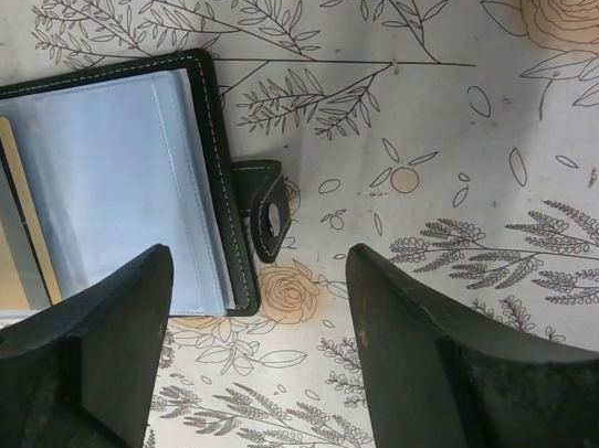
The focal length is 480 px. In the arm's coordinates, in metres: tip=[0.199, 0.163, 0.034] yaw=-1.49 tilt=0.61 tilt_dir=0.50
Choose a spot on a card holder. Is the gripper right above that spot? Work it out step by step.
Card holder: pixel (69, 168)
Going straight down, the gripper lands at: (278, 225)
Error right in the picture ≈ -0.083 m
Error up in the picture ≈ 0.017 m
Picture right, in the arm's axes = (cos(yaw), sin(yaw)) = (cos(-1.49), sin(-1.49)) = (0.081, -0.997)
Picture up, in the arm's axes = (-sin(yaw), cos(yaw)) = (0.997, 0.081)
Move = error right × picture right + error up × picture up = -0.083 × (0.081, -0.997) + 0.017 × (0.997, 0.081) = (0.010, 0.084) m
New position = tip + move = (0.199, 0.163) + (0.010, 0.084) = (0.209, 0.247) m
Distance to move = √(0.010² + 0.084²) = 0.085 m
Lined up (within 0.02 m)? 0.085 ≥ 0.02, so no
